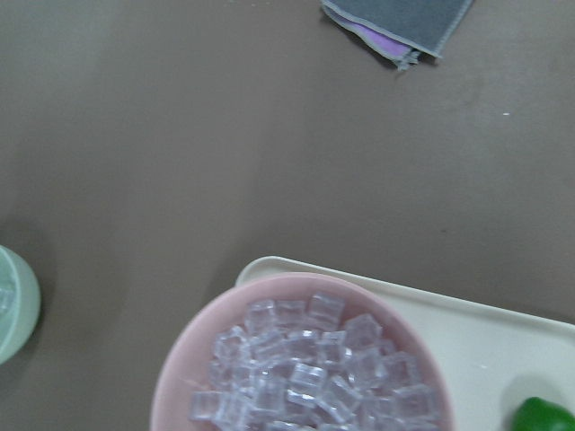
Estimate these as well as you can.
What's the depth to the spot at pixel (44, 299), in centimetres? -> 43.7 centimetres
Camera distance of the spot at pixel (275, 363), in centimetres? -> 31.1 centimetres
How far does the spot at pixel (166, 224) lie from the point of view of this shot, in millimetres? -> 428 millimetres
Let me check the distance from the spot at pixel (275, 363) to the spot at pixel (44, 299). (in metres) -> 0.279 metres
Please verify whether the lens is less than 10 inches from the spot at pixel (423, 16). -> nope
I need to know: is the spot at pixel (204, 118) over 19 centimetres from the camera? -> yep
